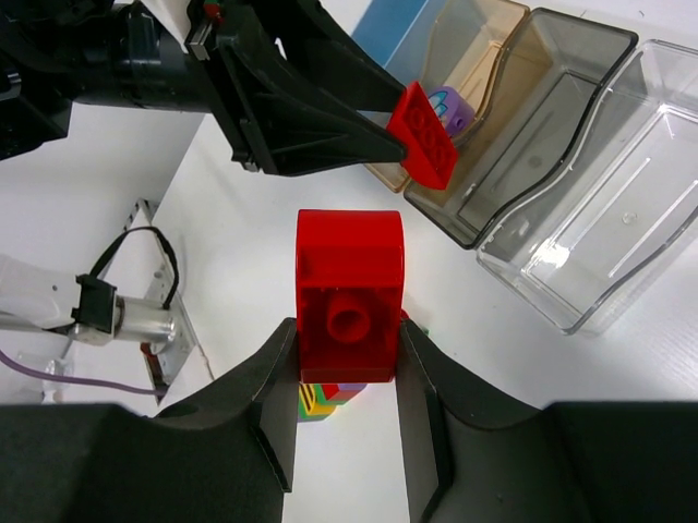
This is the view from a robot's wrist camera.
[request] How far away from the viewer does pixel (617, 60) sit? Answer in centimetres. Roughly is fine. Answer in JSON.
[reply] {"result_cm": 25}
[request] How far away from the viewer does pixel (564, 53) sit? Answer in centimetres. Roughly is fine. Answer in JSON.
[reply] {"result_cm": 32}
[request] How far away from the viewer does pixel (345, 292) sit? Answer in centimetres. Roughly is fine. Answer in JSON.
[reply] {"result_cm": 13}
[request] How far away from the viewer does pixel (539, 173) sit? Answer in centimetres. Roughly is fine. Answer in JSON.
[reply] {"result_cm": 33}
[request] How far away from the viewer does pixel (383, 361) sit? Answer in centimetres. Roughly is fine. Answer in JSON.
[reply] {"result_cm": 13}
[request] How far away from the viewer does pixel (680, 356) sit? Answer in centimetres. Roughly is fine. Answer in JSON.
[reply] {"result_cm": 25}
